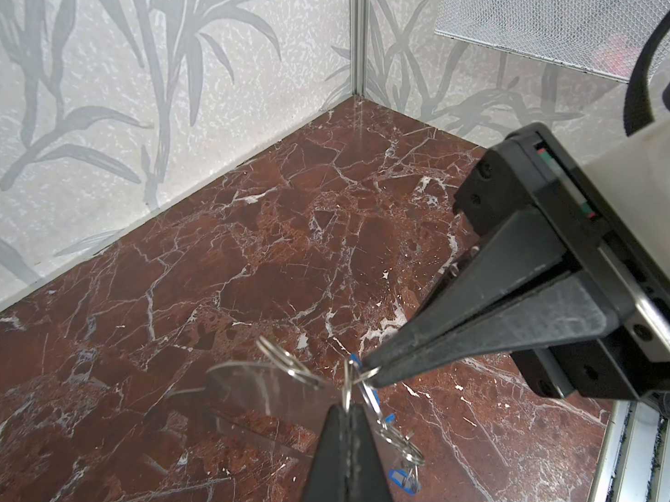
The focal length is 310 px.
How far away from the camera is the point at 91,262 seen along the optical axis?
0.518 m

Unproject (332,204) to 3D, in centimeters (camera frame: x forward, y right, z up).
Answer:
(58.0, -0.3, 8.3)

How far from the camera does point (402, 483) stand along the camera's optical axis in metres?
0.311

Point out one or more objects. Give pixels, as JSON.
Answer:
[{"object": "keyring", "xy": [348, 387]}, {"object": "keys", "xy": [402, 477]}]

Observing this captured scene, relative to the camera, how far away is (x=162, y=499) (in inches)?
12.87

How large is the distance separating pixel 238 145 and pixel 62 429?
0.531m

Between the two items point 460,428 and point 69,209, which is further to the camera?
point 69,209

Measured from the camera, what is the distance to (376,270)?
19.04 inches

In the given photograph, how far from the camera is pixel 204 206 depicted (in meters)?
0.587

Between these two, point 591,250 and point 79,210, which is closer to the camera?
point 591,250

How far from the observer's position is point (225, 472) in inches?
13.30

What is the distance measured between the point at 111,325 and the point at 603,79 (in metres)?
0.884

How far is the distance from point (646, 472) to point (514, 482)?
0.470ft

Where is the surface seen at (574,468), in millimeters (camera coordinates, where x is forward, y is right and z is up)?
(321, 255, -216)

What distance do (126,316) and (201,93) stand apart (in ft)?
1.274

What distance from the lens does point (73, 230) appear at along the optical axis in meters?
0.531

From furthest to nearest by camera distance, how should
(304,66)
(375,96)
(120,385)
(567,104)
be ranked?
(375,96)
(304,66)
(567,104)
(120,385)

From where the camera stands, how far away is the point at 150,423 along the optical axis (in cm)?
37.0
